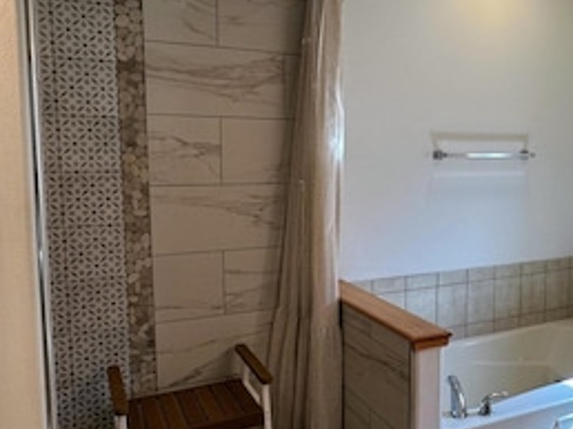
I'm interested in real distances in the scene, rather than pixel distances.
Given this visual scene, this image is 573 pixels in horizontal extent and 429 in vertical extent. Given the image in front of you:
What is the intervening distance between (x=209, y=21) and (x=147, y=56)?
0.28 m

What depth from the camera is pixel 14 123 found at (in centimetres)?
102

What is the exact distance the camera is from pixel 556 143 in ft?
9.67

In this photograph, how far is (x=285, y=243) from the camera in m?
2.46

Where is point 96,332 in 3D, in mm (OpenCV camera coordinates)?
(-688, 448, 2327)

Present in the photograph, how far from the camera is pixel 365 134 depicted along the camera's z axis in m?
2.58

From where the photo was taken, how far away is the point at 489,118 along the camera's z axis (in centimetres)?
279

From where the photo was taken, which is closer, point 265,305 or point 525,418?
point 525,418

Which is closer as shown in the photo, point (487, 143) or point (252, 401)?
point (252, 401)

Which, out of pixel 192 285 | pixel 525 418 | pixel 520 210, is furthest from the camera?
pixel 520 210

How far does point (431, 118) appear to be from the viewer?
2679 mm

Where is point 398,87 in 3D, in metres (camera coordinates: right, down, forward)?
(0.54, -0.59, 2.60)

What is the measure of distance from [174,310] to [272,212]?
56 cm

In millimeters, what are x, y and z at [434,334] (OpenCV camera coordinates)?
(502, 398, 1825)

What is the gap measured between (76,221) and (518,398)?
6.00 ft

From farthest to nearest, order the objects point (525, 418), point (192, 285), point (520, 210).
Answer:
1. point (520, 210)
2. point (192, 285)
3. point (525, 418)

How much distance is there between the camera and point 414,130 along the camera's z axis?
8.71ft

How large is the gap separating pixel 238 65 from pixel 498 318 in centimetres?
187

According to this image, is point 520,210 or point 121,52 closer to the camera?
point 121,52

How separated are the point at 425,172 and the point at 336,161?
2.09 ft

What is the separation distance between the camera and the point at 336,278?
231 centimetres

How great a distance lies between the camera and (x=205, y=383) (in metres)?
2.46

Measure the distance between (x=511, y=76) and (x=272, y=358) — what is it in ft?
6.05
